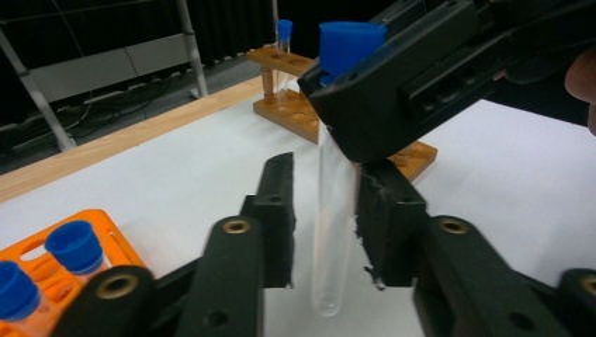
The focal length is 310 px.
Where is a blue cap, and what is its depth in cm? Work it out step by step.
Location: (73, 246)
Edges: (59, 227), (98, 266)
Span in pixels = sqrt((98 - 59)^2 + (266 - 227)^2) = 55 px
Actual span: about 2.2 cm
Distance = focal length * actual span / span in pixels = 310 * 2.2 / 55 = 12.4 cm
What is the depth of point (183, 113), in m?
0.484
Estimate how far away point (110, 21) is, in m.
1.650
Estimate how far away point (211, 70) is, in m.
2.262
